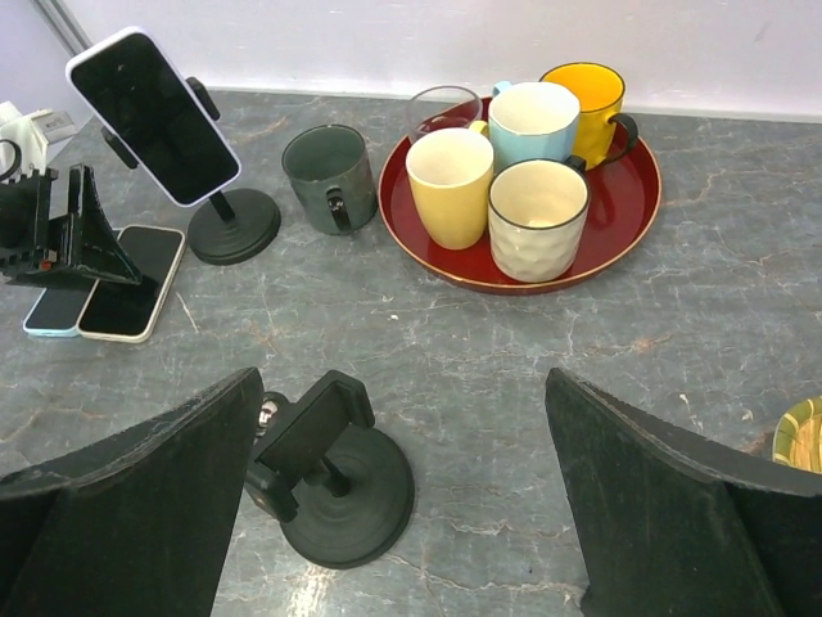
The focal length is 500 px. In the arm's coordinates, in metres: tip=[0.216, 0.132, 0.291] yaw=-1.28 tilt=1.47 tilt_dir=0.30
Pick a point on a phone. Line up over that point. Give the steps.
Phone: pixel (123, 76)
Spot straight below the gripper: (464, 546)
Error right in the picture ≈ -0.232 m
Error up in the picture ≈ 0.312 m
Picture right, in the arm's axes = (cos(yaw), sin(yaw)) = (cos(-1.28), sin(-1.28)) = (0.287, -0.958)
Picture up, in the arm's axes = (-sin(yaw), cos(yaw)) = (0.958, 0.287)
Move = error right × picture right + error up × picture up = -0.232 × (0.287, -0.958) + 0.312 × (0.958, 0.287) = (0.232, 0.312) m
New position = tip + move = (0.216, 0.132) + (0.232, 0.312) = (0.448, 0.444) m
Distance to move = √(0.232² + 0.312²) = 0.389 m
Lined up already (within 0.02 m)? 0.389 ≥ 0.02, so no
